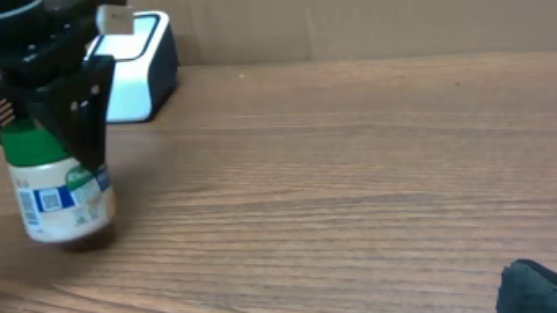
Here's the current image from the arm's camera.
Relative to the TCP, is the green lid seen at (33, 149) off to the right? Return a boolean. false
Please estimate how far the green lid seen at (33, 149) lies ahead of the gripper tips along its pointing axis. 225 mm
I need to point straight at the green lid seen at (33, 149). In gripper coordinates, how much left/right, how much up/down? 142 mm to the left; 106 mm down
